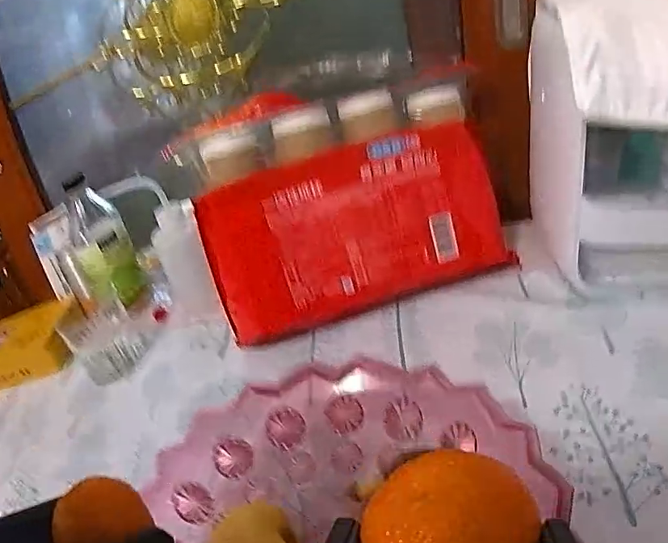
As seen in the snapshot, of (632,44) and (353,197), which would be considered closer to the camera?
(632,44)

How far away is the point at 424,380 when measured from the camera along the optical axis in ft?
1.018

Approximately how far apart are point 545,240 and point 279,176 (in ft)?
0.914

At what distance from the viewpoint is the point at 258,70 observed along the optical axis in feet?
1.824

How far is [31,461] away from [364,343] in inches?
15.21

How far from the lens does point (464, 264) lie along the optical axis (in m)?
0.470

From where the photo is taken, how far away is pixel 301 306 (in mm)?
454

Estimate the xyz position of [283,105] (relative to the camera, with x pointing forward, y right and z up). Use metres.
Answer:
(0.473, -0.055, 0.166)

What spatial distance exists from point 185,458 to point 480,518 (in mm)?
267

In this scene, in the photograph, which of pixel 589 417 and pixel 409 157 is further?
pixel 409 157

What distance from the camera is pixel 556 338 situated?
40.0 cm

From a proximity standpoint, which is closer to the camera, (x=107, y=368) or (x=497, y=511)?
(x=497, y=511)

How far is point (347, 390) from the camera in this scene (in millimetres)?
333

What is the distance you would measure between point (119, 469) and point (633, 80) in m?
0.528

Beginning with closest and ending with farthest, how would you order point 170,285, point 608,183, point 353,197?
point 608,183, point 353,197, point 170,285

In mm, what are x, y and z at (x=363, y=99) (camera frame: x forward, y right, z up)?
(459, 20, 167)

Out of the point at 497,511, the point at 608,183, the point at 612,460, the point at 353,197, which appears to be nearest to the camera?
the point at 497,511

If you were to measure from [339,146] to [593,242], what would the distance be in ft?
0.788

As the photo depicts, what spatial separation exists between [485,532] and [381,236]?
37.4cm

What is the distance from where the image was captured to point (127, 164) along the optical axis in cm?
63.4

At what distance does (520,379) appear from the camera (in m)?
0.371

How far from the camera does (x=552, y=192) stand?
433mm

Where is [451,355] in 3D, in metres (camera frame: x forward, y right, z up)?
(0.412, 0.101, -0.072)
